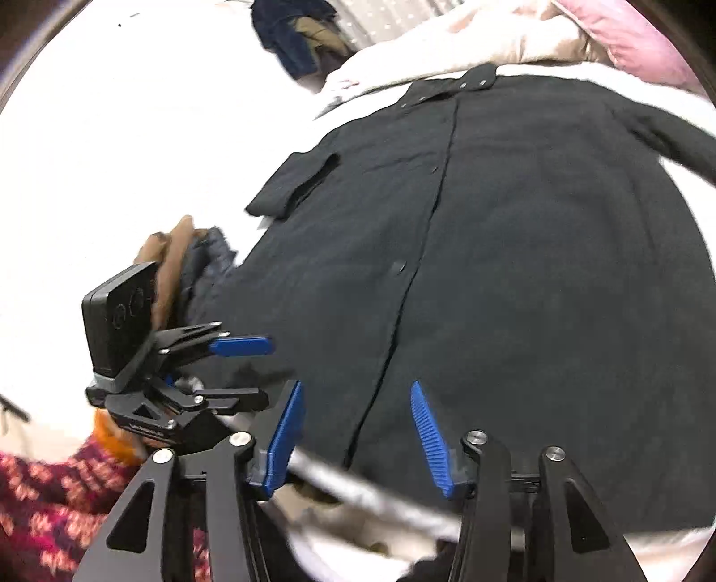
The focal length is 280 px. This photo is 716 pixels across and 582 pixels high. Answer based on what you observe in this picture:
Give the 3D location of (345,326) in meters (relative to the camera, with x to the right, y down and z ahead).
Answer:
(-0.013, 0.013, 0.247)

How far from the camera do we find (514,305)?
0.172 m

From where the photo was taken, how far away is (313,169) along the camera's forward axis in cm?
45.9

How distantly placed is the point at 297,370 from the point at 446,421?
0.186 meters

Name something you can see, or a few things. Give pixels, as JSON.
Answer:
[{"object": "cream blanket", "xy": [447, 45]}, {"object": "white bed", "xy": [134, 134]}]

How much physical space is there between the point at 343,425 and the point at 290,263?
0.757 feet

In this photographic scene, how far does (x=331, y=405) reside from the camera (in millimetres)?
209

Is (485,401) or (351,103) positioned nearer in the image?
(485,401)

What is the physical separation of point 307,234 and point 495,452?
0.357 metres

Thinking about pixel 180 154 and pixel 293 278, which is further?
pixel 180 154

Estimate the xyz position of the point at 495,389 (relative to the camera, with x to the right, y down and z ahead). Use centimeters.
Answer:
(8.3, 4.8, 15.1)

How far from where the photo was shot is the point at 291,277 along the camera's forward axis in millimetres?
329

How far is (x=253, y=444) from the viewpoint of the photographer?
0.239ft

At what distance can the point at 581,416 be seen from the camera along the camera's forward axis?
4.51 inches

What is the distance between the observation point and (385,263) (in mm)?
261

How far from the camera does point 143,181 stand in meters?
0.884

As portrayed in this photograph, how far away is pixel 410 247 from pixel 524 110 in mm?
298

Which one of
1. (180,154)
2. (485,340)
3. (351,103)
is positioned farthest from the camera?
(180,154)
